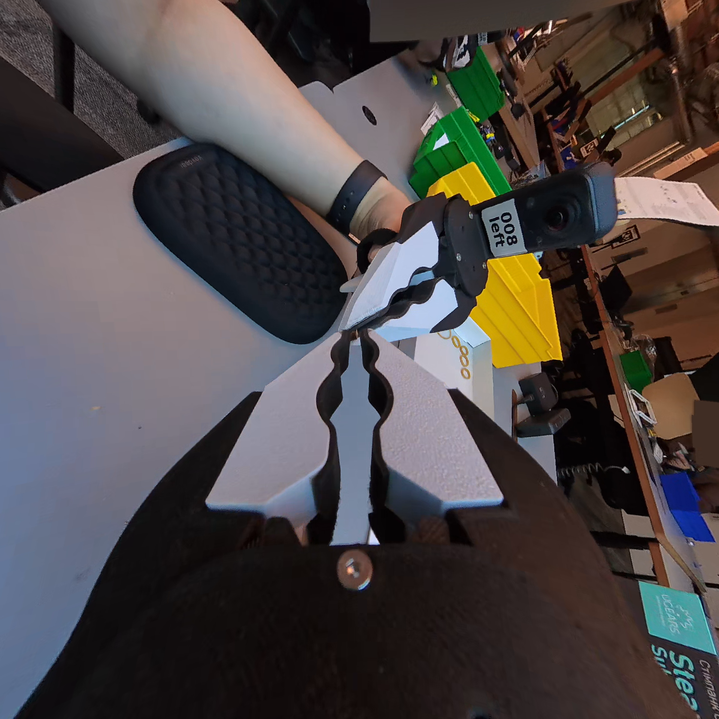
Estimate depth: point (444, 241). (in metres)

0.209 metres.

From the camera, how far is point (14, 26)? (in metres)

0.850 metres.

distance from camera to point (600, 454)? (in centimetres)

163.7 centimetres.

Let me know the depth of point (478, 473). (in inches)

2.8 inches.

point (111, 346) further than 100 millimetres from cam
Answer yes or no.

Yes.

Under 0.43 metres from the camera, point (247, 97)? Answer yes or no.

Yes.

